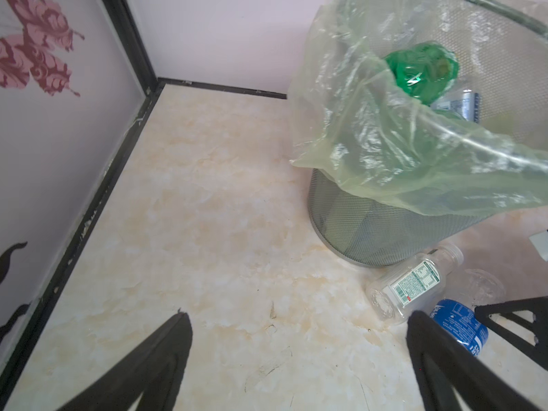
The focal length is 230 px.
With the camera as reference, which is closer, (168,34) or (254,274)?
(254,274)

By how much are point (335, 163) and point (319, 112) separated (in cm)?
3.7

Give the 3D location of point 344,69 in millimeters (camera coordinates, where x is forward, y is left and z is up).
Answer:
(157, -51, 92)

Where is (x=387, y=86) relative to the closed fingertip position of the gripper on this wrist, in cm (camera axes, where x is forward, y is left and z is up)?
(4.2, -6.4, 11.9)

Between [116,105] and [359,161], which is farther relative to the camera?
[116,105]

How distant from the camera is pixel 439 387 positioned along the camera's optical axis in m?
0.08

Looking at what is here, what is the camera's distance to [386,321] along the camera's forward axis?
1.095 feet

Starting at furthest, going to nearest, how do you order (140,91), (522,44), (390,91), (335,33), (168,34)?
(140,91) > (168,34) > (522,44) > (335,33) > (390,91)

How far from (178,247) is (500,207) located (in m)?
0.39

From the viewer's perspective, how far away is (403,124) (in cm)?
13.4

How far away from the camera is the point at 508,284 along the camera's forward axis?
1.194ft

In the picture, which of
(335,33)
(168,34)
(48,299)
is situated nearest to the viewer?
(335,33)

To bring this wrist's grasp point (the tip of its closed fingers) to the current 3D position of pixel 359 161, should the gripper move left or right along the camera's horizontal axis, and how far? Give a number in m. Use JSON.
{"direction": "right", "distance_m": 0.050}

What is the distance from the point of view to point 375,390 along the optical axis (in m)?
0.30

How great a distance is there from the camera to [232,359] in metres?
0.31

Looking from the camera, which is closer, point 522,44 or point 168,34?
point 522,44

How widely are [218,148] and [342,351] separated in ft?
1.31

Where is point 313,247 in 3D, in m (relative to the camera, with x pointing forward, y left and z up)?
(0.385, -0.069, -0.066)

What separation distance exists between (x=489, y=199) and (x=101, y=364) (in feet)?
1.42

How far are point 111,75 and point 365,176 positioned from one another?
0.56 metres

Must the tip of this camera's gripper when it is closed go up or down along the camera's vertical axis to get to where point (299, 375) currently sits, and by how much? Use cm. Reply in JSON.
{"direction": "down", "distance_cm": 15.9}

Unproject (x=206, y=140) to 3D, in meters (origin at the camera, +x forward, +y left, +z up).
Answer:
(0.486, 0.137, 0.126)

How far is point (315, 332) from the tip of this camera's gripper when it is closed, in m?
0.27

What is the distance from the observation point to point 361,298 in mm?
348

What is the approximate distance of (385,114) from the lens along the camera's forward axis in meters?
0.14

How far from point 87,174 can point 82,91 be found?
0.442ft

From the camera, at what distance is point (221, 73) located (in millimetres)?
563
